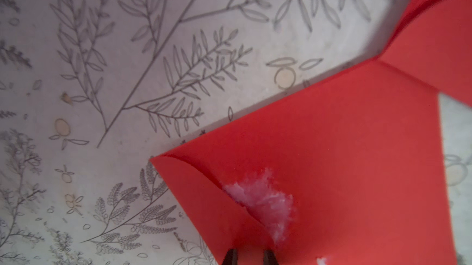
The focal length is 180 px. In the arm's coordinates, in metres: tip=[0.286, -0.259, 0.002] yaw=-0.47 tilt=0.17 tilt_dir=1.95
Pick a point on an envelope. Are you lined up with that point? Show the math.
Envelope: pixel (339, 149)
Spot straight below the gripper: (254, 256)
Offset right in the picture ~ 0.033 m
Offset up in the picture ~ 0.057 m
Picture right, in the arm's axes = (cos(yaw), sin(yaw)) = (cos(-0.47), sin(-0.47)) = (0.892, -0.453)
Picture up, in the arm's axes = (-sin(yaw), cos(yaw)) = (0.453, 0.892)
Move = offset right * picture right + offset up * picture up = 0.033 * (0.892, -0.453) + 0.057 * (0.453, 0.892) = (0.055, 0.036) m
New position = tip + move = (0.286, -0.259) + (0.055, 0.036) = (0.341, -0.223) m
Distance to move = sqrt(0.055**2 + 0.036**2) = 0.066 m
Lined up (within 0.02 m)? 0.066 >= 0.02, so no
